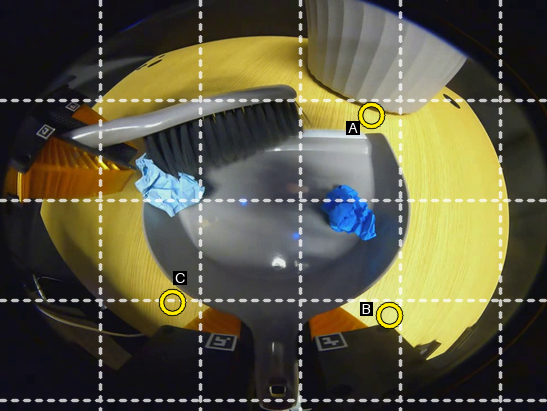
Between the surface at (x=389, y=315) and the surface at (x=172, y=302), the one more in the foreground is the surface at (x=389, y=315).
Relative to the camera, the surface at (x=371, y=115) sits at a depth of 17.2 centimeters.
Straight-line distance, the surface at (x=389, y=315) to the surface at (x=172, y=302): 21.9 centimeters.
